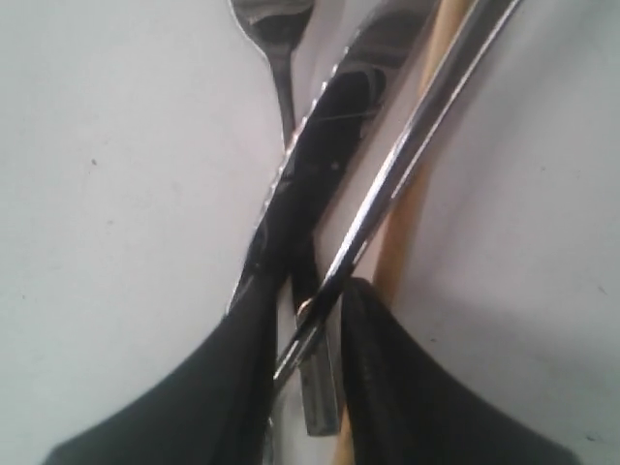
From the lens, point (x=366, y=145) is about 127 millimetres away.
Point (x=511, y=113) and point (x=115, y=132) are 112 millimetres apart.
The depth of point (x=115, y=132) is 143 millimetres.
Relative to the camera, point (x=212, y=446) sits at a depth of 61 millimetres.
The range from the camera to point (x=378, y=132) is 126 millimetres.
